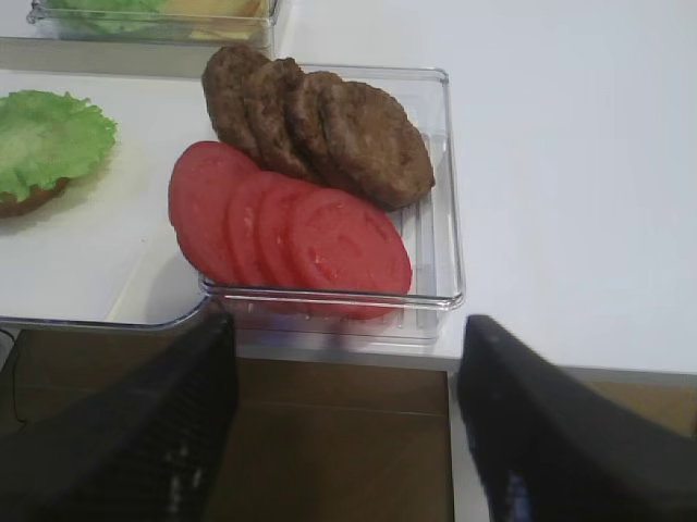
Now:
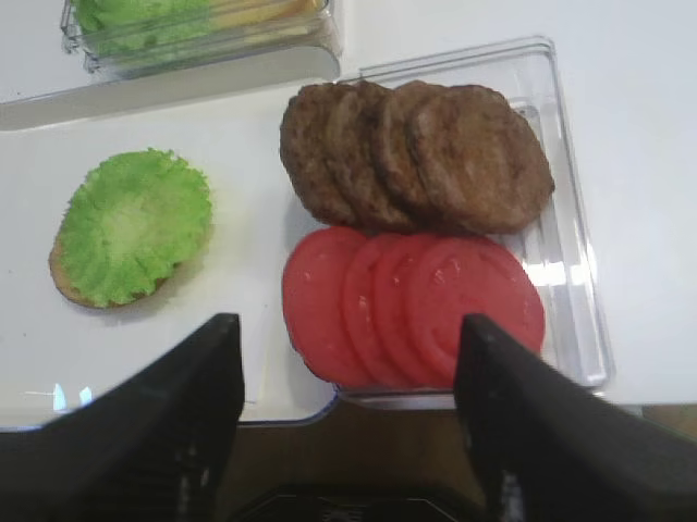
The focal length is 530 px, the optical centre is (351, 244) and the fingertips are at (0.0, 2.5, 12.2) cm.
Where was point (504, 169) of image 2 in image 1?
[396, 153]
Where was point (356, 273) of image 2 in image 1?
[247, 188]
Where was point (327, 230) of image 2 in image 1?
[227, 147]
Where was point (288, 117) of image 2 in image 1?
[217, 54]
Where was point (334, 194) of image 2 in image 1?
[244, 124]
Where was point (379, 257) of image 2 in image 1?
[271, 186]
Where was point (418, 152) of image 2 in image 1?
[326, 110]
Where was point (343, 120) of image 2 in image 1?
[266, 71]
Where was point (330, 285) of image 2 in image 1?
[220, 189]
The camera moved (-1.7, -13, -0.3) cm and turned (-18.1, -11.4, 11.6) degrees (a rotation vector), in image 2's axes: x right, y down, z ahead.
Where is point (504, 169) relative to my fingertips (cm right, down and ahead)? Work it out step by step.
Match in image 1: (396, 153)
Lens distortion: small
Without the rotation = (396, 153) rotated by (18.1, 11.4, -11.6) degrees = (476, -63)
Disparity in y = -63 − 169 = -232 px
Pixels from centre = -63 − 244 = -307 px
Depth = (focal length × move down − pixels from centre × move ahead) / disparity = (530 × (-13) − (-307) × (-0.3)) / (-232) = (-6890 − 92.1) / (-232) = -6982.1 / (-232) = 30.1 cm
Right of the camera = (x − centre x) × depth / focal length = (504 − 351) × 30.1 / 530 = 8.7 cm
Down from the camera = (y − centre y) × depth / focal length = (169 − 244) × 30.1 / 530 = -4.3 cm
Offset = (right, down, depth) − fingertips = (8.7, -4.3, 30.1) − (0.0, 2.5, 12.2) = (8.7, -6.8, 17.9) cm
Is that point where the fingertips would close? no
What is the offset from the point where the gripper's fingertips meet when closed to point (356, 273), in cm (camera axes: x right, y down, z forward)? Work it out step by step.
Match in image 1: (247, 188)
Lens distortion: small
Without the rotation = (247, 188) rotated by (18.1, 11.4, -11.6) degrees = (322, 24)
Disparity in y = 24 − 273 = -249 px
Pixels from centre = 24 − 244 = -220 px
Depth = (focal length × move down − pixels from centre × move ahead) / disparity = (530 × (-13) − (-220) × (-0.3)) / (-249) = (-6890 − 66) / (-249) = -6956 / (-249) = 27.9 cm
Right of the camera = (x − centre x) × depth / focal length = (356 − 351) × 27.9 / 530 = 0.3 cm
Down from the camera = (y − centre y) × depth / focal length = (273 − 244) × 27.9 / 530 = 1.5 cm
Offset = (right, down, depth) − fingertips = (0.3, 1.5, 27.9) − (0.0, 2.5, 12.2) = (0.3, -1.0, 15.7) cm
Is that point where the fingertips would close? no
